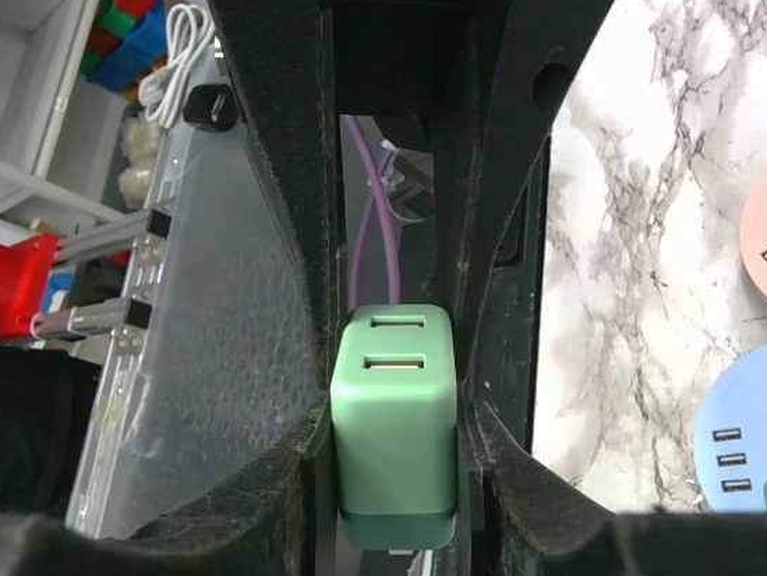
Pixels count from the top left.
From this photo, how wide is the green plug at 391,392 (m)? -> ~0.024 m
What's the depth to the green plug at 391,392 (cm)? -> ~11.8 cm
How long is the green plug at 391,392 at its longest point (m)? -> ~0.056 m
